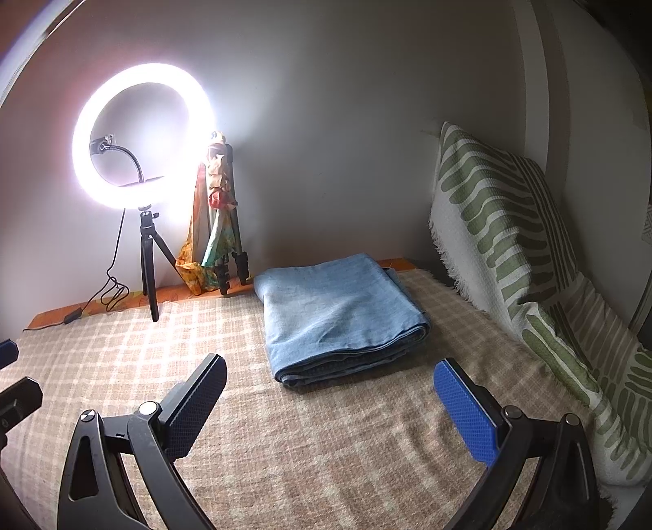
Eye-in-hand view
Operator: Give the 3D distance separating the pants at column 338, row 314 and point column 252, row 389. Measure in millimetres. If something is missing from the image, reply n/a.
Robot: 167 mm
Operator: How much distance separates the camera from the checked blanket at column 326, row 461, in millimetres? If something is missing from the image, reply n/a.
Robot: 215 mm
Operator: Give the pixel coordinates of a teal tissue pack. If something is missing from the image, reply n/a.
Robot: n/a
